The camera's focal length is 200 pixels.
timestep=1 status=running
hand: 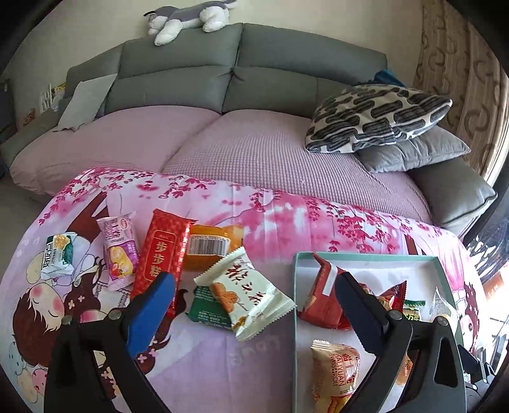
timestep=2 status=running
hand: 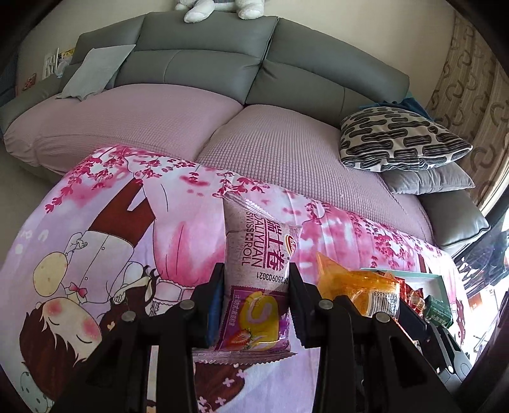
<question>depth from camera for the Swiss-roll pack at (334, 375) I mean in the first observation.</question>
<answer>11.5 cm.</answer>
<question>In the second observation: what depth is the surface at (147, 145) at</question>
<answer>36.9 cm.</answer>
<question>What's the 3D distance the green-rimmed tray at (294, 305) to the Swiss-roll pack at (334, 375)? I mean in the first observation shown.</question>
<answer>8.0 cm.</answer>
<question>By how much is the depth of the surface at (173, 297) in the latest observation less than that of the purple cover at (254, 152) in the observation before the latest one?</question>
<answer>24.8 cm.</answer>
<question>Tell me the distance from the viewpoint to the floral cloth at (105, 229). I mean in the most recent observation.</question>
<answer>19.5 cm.</answer>
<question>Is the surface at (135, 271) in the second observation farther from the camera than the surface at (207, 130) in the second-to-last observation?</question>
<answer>No.</answer>
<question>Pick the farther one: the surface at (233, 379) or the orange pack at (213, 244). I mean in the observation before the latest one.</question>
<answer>The orange pack at (213, 244).</answer>
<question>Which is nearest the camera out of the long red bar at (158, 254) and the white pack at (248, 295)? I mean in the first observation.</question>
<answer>The white pack.</answer>
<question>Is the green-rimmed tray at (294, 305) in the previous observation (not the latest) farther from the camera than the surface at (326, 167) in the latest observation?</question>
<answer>No.</answer>
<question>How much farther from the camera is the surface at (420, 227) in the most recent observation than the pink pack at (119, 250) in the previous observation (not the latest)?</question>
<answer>22.6 cm.</answer>
